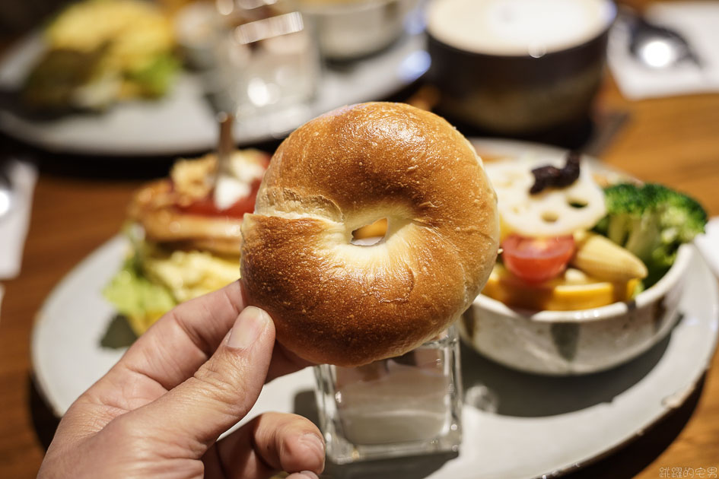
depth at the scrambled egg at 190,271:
555 mm
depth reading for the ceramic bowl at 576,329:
441 mm
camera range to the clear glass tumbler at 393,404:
438 mm
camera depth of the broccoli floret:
460 mm
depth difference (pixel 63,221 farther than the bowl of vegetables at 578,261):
246 mm
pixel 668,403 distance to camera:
451 mm
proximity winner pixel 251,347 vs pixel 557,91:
pixel 251,347
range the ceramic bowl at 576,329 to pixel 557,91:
262 mm
